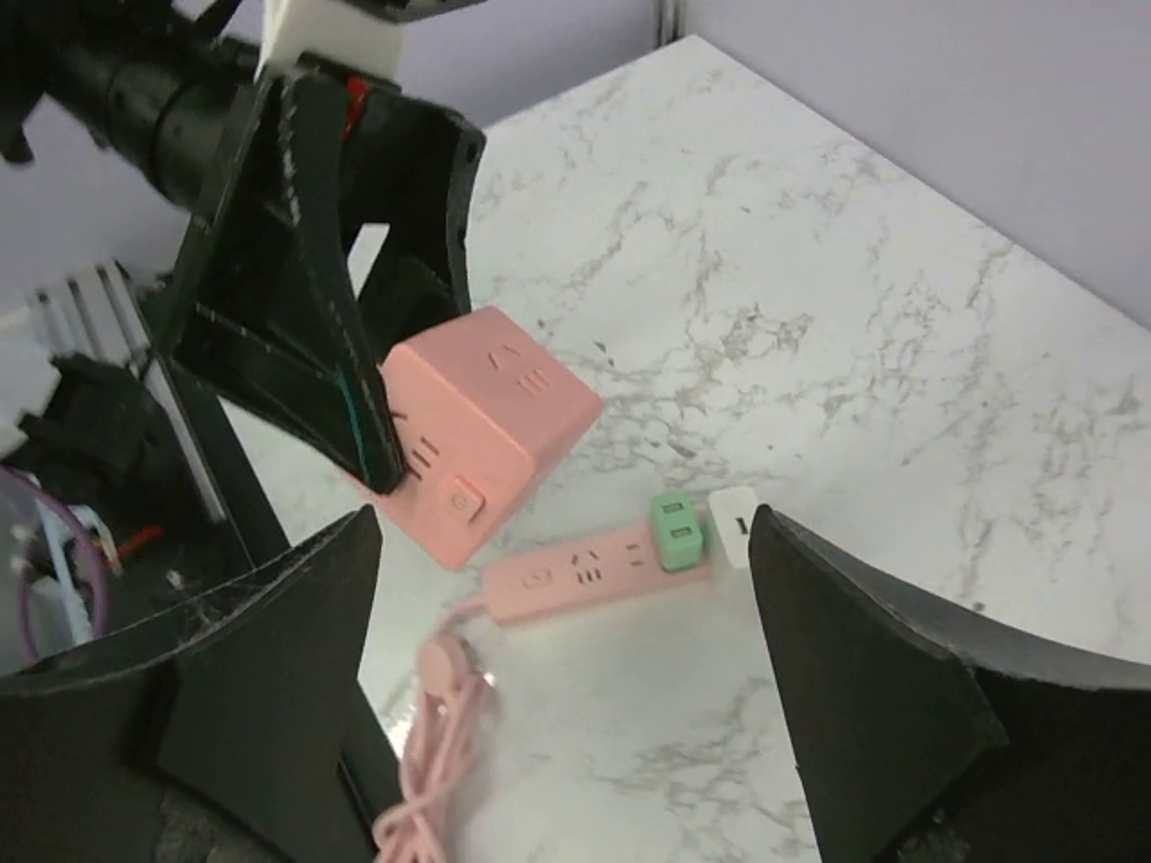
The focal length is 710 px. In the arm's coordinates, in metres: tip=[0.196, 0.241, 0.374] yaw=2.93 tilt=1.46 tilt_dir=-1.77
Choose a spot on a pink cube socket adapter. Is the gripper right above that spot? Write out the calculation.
Pink cube socket adapter: at (490, 412)
Spot straight below the gripper: (608, 783)
Gap right in the picture ~ -0.025 m
Gap up in the picture ~ 0.058 m
Picture right, in the arm's axes = (cos(yaw), sin(yaw)) = (cos(2.93), sin(2.93)) = (-0.978, 0.210)
Picture up, in the arm's axes = (-sin(yaw), cos(yaw)) = (-0.210, -0.978)
Move = gap right * picture right + gap up * picture up = -0.025 * (-0.978, 0.210) + 0.058 * (-0.210, -0.978) = (0.012, -0.062) m
Target = tip + move = (0.196, 0.241) + (0.012, -0.062) = (0.208, 0.179) m
Distance to move = sqrt(0.012**2 + (-0.062)**2) = 0.063 m
Lined up (within 0.02 m)? 0.063 >= 0.02, so no
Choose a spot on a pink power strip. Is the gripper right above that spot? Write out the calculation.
Pink power strip: at (581, 574)
Spot straight below the gripper: (608, 783)
Gap right in the picture ~ -0.013 m
Gap up in the picture ~ 0.129 m
Picture right, in the arm's axes = (cos(yaw), sin(yaw)) = (cos(2.93), sin(2.93)) = (-0.978, 0.210)
Picture up, in the arm's axes = (-sin(yaw), cos(yaw)) = (-0.210, -0.978)
Move = gap right * picture right + gap up * picture up = -0.013 * (-0.978, 0.210) + 0.129 * (-0.210, -0.978) = (-0.014, -0.129) m
Target = tip + move = (0.196, 0.241) + (-0.014, -0.129) = (0.182, 0.112) m
Distance to move = sqrt((-0.014)**2 + (-0.129)**2) = 0.130 m
Lined up (within 0.02 m)? 0.130 >= 0.02, so no
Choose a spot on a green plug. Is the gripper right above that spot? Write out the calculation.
Green plug: at (677, 529)
Spot straight below the gripper: (608, 783)
Gap right in the picture ~ 0.051 m
Gap up in the picture ~ 0.139 m
Picture right, in the arm's axes = (cos(yaw), sin(yaw)) = (cos(2.93), sin(2.93)) = (-0.978, 0.210)
Picture up, in the arm's axes = (-sin(yaw), cos(yaw)) = (-0.210, -0.978)
Move = gap right * picture right + gap up * picture up = 0.051 * (-0.978, 0.210) + 0.139 * (-0.210, -0.978) = (-0.079, -0.125) m
Target = tip + move = (0.196, 0.241) + (-0.079, -0.125) = (0.117, 0.116) m
Distance to move = sqrt((-0.079)**2 + (-0.125)**2) = 0.148 m
Lined up (within 0.02 m)? 0.148 >= 0.02, so no
